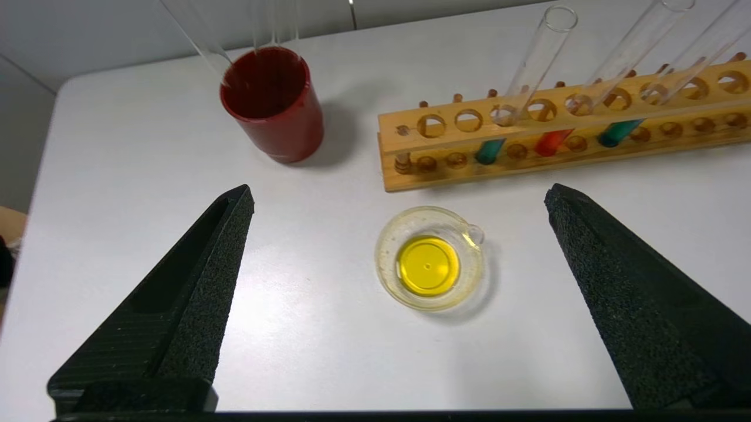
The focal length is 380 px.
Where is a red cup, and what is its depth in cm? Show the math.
Pixel: (267, 92)
Edges: (254, 50), (288, 162)
Apparent size = √((288 − 254)² + (162 − 50)²) = 117 px
True size ≈ 11.1 cm
Depth = focal length × true size / apparent size = 380 × 11.1 / 117 = 36.1 cm
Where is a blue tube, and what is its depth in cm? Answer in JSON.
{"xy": [619, 129], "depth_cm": 33.8}
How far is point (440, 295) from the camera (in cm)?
34.3
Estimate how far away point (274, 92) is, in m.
0.381
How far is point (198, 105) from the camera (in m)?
0.454
